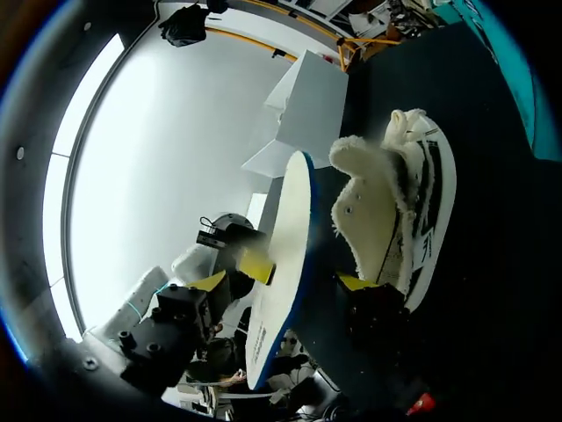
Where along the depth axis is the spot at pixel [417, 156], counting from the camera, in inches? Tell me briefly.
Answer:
The distance between the lens and the spot at pixel [417, 156] is 5.2 in.
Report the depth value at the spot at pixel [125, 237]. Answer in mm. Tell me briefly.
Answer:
The distance from the camera to the spot at pixel [125, 237] is 1185 mm.
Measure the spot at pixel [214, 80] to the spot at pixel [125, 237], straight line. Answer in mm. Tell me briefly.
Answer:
Straight-line distance, the spot at pixel [214, 80] to the spot at pixel [125, 237]: 1627 mm.
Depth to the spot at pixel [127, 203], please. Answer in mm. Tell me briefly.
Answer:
Seen from the camera, the spot at pixel [127, 203] lies at a depth of 1182 mm.
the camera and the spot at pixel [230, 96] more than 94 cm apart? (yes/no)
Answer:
yes
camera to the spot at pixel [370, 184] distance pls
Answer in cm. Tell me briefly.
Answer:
Looking through the camera, the spot at pixel [370, 184] is about 18.0 cm away.
